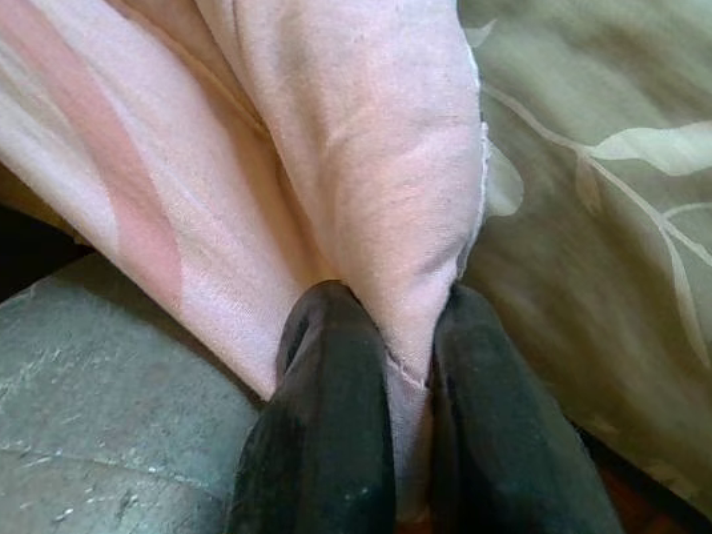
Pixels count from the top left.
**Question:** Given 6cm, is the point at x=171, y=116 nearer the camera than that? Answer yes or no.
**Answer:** no

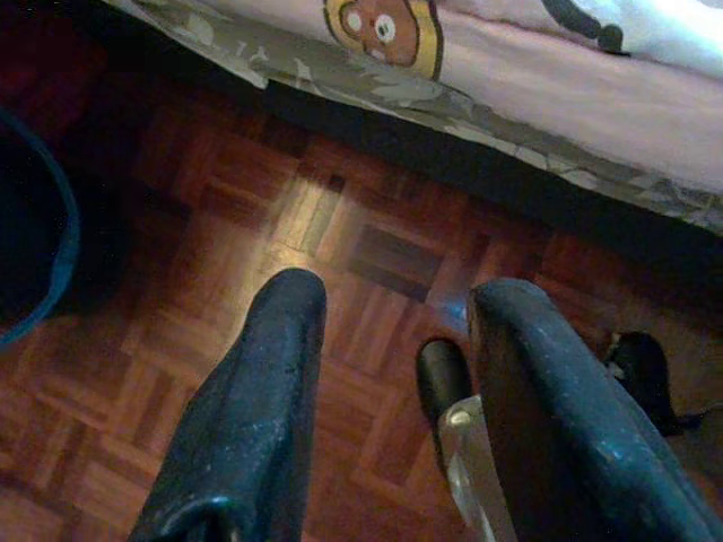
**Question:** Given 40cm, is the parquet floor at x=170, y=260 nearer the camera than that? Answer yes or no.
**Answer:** no

